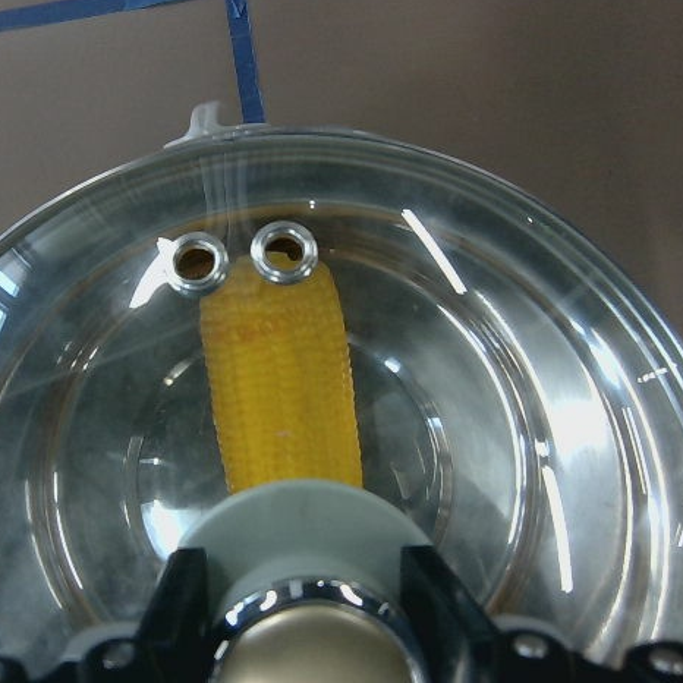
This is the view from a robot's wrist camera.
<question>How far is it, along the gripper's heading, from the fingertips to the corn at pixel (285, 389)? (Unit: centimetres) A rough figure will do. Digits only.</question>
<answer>7</answer>
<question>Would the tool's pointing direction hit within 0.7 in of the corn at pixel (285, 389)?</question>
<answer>No.</answer>
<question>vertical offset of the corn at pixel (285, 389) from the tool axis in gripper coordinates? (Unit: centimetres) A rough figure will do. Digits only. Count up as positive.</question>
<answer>3</answer>
